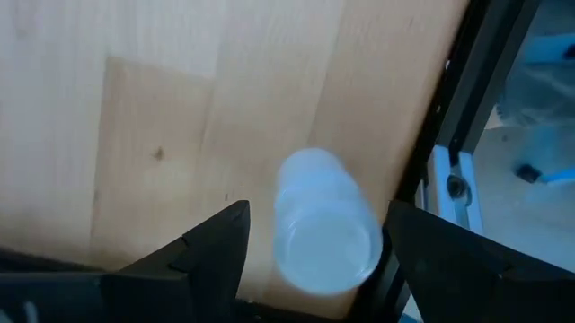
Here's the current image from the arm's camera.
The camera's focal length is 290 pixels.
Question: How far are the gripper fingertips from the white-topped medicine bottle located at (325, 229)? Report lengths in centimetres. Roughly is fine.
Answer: roughly 3 cm

